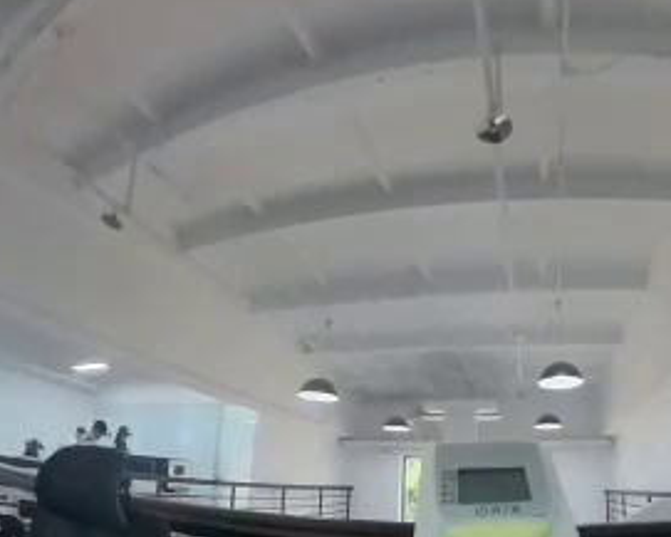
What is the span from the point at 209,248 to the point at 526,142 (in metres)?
3.853

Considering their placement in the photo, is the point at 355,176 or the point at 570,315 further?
the point at 570,315

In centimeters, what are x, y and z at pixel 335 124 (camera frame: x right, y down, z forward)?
(-4.4, -120.0, 338.7)

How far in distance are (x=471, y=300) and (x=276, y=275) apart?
272.5 cm

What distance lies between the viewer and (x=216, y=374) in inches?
214.21

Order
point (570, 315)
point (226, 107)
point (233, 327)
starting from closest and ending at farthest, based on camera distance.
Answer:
point (226, 107), point (570, 315), point (233, 327)

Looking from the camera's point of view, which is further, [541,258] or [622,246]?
[541,258]

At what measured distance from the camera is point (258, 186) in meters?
4.223

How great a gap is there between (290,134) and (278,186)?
0.738 metres

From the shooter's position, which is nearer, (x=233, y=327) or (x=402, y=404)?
(x=233, y=327)

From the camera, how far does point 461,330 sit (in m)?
5.738

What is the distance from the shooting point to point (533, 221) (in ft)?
12.169

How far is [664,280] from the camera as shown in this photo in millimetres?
3327

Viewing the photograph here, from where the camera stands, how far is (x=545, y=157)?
3084 mm

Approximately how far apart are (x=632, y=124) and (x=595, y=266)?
2141 mm

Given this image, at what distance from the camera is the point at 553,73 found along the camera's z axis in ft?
7.363

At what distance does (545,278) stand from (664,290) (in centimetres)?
151.5

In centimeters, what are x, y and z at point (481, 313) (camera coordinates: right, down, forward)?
(209.9, 58.8, 528.4)

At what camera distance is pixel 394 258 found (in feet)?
15.948

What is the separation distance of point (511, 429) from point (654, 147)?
18.765 ft

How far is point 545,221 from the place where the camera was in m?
3.660

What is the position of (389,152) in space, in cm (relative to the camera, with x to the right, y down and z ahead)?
(43.7, -104.5, 351.9)

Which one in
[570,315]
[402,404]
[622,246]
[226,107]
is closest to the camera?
[226,107]
